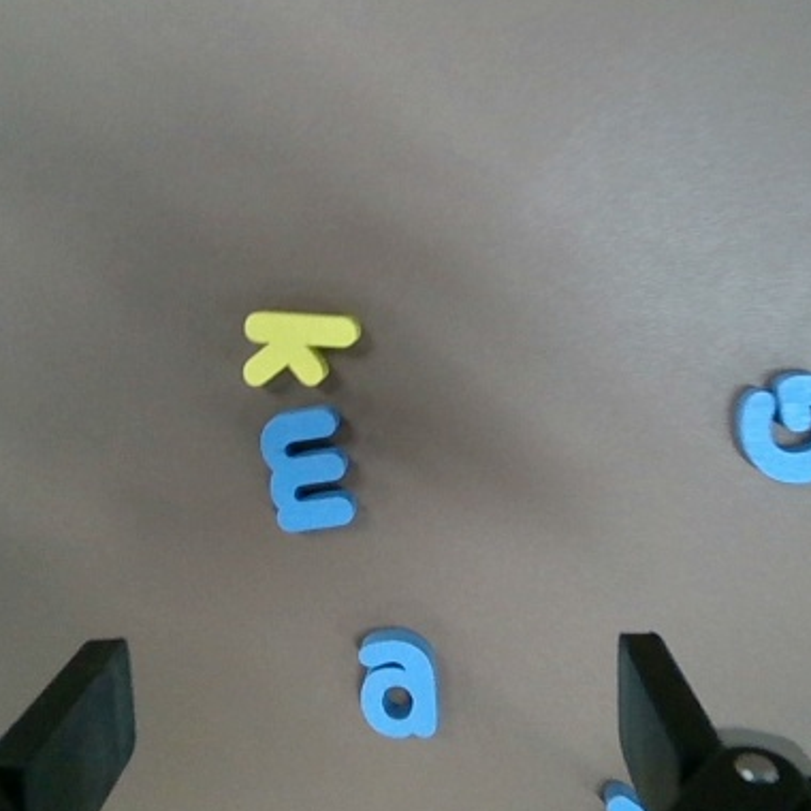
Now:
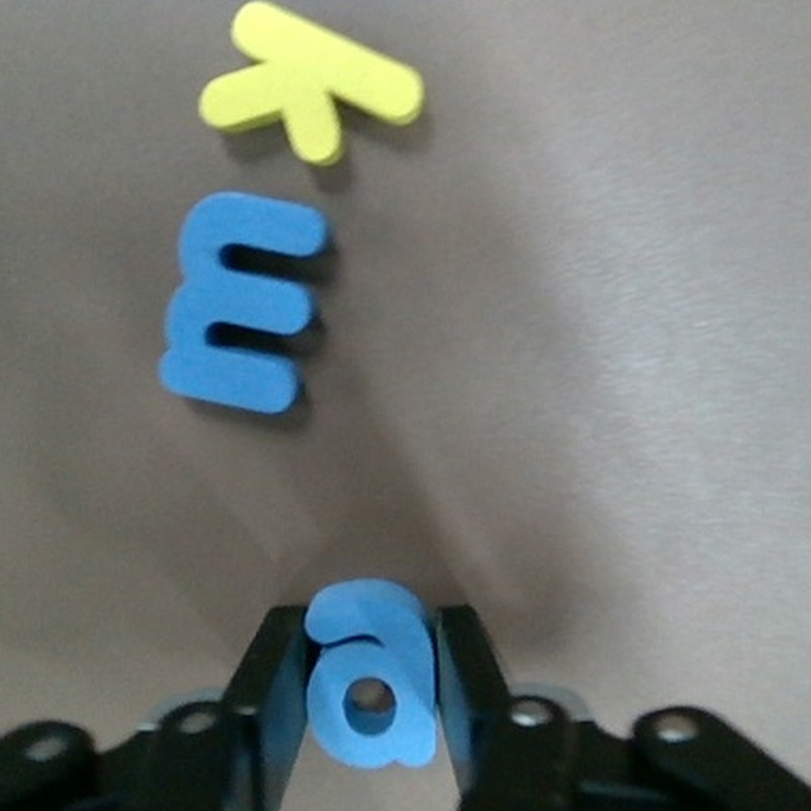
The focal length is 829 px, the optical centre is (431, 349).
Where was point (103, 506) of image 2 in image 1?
[277, 606]
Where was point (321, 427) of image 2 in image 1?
[375, 519]
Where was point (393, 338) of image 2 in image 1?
[396, 458]
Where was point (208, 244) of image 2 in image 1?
[277, 448]
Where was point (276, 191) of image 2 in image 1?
[301, 403]
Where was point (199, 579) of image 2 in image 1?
[344, 627]
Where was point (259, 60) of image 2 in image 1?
[265, 343]
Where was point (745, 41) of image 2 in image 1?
[521, 224]
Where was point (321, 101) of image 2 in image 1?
[305, 351]
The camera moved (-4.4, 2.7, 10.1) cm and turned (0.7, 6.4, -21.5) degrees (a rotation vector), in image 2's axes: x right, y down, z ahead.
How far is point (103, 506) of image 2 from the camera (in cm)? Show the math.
Same point in image 1: (277, 606)
Lens distortion: small
Without the rotation = (277, 606) rotated by (-0.7, -6.4, 21.5) degrees = (90, 531)
Parallax in y = 531 − 506 = 25 px
Pixels from centre = 531 − 349 = 182 px
Depth = (focal length × move down − pixels from centre × move ahead) / parallax = (829 × 2.7 − 182 × 10.1) / 25 = (2238.3 − 1838.2) / 25 = 400.1 / 25 = 16.0 cm
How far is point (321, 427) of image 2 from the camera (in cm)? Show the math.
Same point in image 1: (375, 519)
Lens distortion: small
Without the rotation = (375, 519) rotated by (-0.7, -6.4, 21.5) degrees = (221, 482)
Parallax in x = 221 − 321 = -100 px
Pixels from centre = 221 − 431 = -210 px
Depth = (focal length × move right − pixels from centre × move ahead) / parallax = (829 × (-4.4) − (-210) × 10.1) / (-100) = (-3647.6 − (-2121)) / (-100) = -1526.6 / (-100) = 15.3 cm
